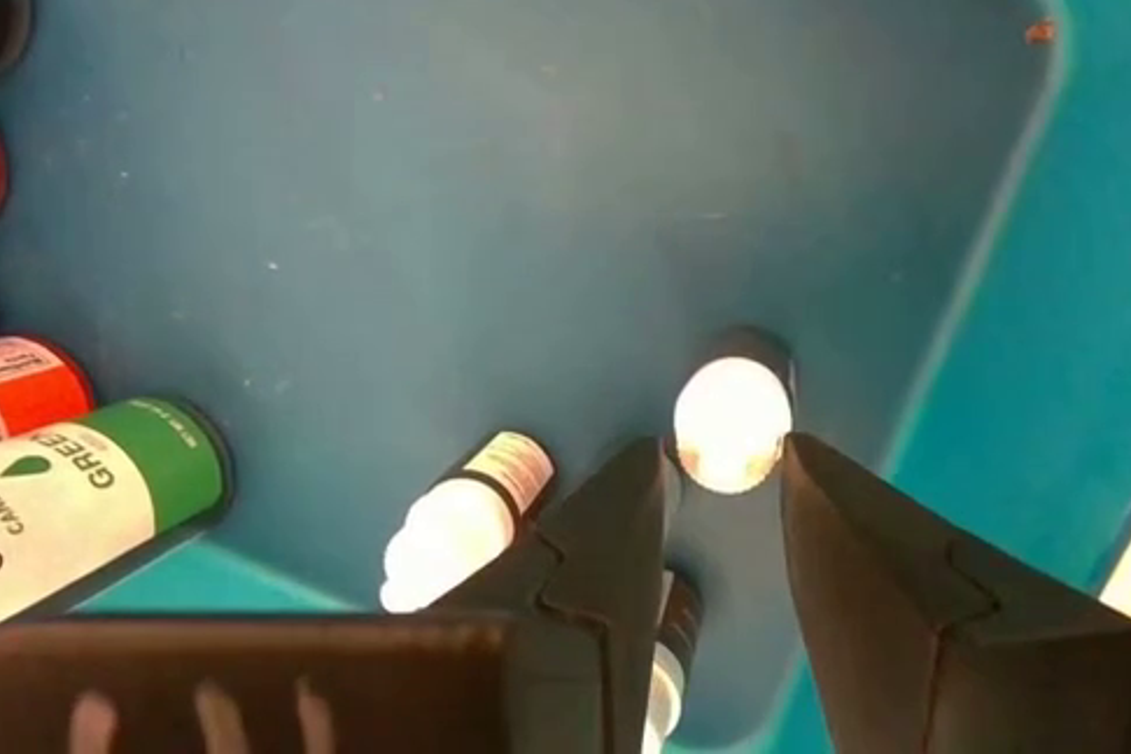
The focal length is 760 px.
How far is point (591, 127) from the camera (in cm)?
14.1
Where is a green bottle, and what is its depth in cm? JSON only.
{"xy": [50, 526], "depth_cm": 13.0}
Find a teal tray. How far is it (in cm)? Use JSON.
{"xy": [605, 124], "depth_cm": 14.0}
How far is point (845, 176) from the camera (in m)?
0.13
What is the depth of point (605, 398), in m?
0.15
